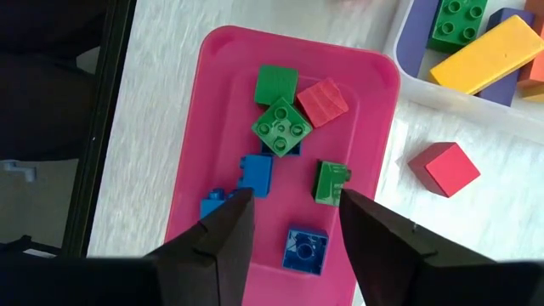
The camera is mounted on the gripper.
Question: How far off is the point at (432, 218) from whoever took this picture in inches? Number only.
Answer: 9.3

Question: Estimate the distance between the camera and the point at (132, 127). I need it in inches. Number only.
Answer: 10.0

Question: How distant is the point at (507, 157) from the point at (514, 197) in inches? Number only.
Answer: 1.4

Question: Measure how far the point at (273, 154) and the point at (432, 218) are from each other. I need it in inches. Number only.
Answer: 5.8

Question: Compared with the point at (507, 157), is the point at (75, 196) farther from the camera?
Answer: Yes

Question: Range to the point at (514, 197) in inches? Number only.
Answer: 9.1

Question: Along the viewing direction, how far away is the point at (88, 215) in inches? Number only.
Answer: 10.4

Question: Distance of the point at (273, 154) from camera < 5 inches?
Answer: No

